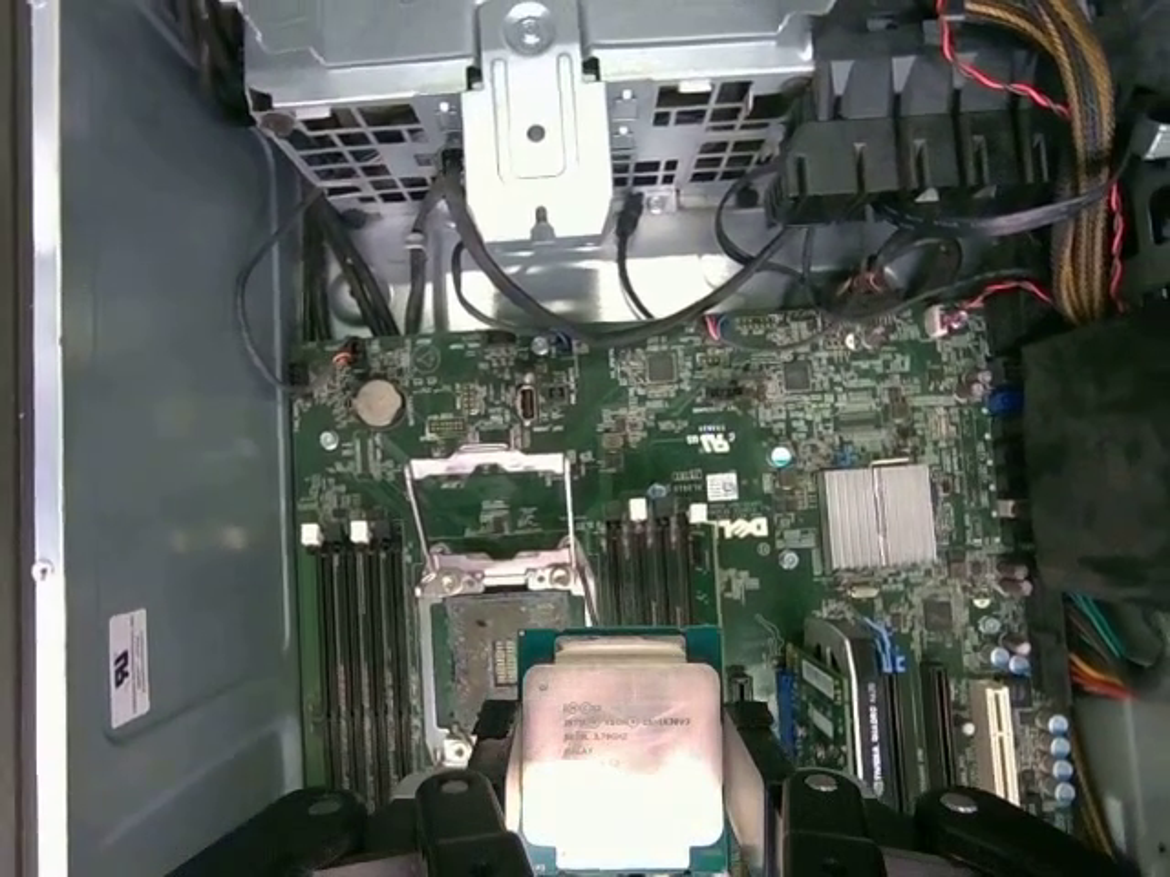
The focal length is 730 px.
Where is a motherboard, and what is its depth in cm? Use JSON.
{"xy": [774, 479], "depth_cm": 31.1}
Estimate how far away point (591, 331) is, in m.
0.301
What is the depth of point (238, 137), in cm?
28.7
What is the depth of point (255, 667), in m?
0.274
